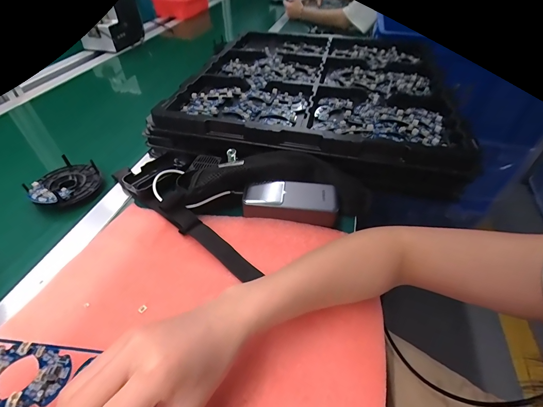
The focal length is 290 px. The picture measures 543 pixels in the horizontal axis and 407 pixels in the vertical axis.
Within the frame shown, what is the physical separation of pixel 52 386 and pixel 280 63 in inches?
27.08

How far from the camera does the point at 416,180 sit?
1.414 feet

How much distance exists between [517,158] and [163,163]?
986 millimetres

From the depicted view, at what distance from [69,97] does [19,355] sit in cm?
107.0

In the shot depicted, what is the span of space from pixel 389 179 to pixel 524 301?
0.242m

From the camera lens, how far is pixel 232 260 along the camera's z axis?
360mm

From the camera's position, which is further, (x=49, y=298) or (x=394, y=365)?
(x=394, y=365)

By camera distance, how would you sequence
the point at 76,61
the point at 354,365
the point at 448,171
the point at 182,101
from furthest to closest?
the point at 76,61
the point at 182,101
the point at 448,171
the point at 354,365

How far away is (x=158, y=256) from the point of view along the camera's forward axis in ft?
1.239

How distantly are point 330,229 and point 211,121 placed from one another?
0.813 ft

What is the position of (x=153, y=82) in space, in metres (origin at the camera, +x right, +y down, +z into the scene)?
(-0.476, -0.487, 1.169)

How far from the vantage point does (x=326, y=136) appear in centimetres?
42.5

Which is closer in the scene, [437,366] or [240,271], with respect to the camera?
[240,271]

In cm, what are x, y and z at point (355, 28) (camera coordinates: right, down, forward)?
(39.6, -83.0, 137.5)

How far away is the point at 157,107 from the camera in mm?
478

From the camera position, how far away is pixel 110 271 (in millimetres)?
358

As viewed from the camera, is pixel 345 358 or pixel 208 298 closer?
pixel 345 358

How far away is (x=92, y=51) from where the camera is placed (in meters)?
0.986

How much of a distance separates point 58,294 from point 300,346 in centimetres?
27.6

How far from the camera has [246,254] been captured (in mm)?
371

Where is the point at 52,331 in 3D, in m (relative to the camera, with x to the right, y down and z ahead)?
(-0.224, 0.131, 0.297)

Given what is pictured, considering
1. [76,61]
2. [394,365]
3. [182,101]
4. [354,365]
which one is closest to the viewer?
[354,365]

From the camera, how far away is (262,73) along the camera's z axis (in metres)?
0.646
